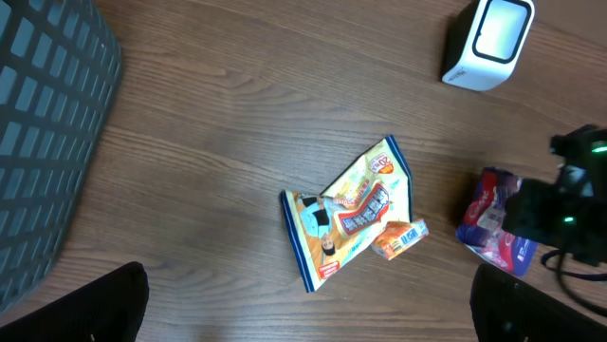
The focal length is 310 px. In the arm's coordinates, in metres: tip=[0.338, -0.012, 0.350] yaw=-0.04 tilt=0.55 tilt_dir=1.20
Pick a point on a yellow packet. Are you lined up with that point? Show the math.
Yellow packet: at (336, 219)
Going straight down, the gripper lands at: (255, 208)
Error right in the picture ≈ 0.107 m
Error up in the picture ≈ -0.013 m
Picture right, in the arm's axes = (cos(yaw), sin(yaw)) = (cos(-0.04), sin(-0.04)) = (0.999, -0.040)
Picture up, in the arm's axes = (-sin(yaw), cos(yaw)) = (0.040, 0.999)
Move = error right · picture right + error up · picture up = 0.107 · (0.999, -0.040) + (-0.013) · (0.040, 0.999) = (0.106, -0.017) m
Target = tip + move = (0.338, -0.012) + (0.106, -0.017) = (0.444, -0.029) m
Distance to move = √(0.106² + (-0.017)²) = 0.107 m
Lined up (within 0.02 m)? 0.107 ≥ 0.02, so no
